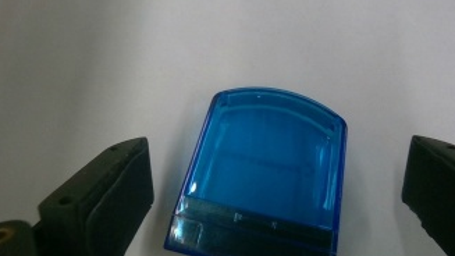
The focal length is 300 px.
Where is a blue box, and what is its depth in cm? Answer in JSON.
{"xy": [263, 185], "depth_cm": 9.9}
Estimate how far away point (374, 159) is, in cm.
12.5
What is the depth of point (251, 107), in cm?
10.9
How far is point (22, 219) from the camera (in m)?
0.112
